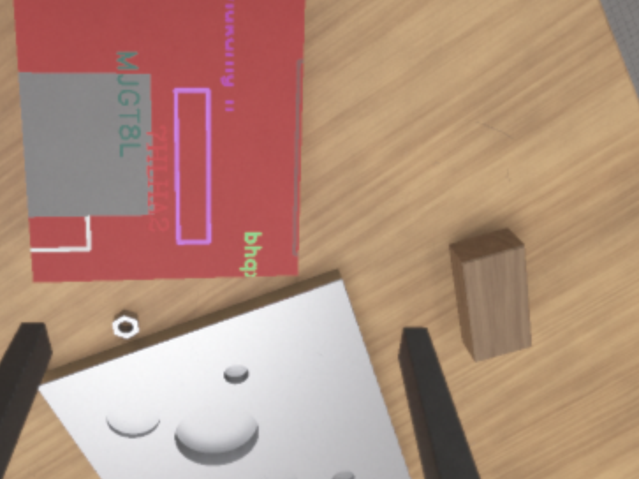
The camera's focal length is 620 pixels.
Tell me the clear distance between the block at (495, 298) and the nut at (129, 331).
17.7 cm
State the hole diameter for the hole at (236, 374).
1.5 cm
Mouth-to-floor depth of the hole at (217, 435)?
1.0 cm
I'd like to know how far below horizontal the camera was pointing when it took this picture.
58 deg
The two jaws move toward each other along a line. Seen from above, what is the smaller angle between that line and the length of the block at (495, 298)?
75 deg
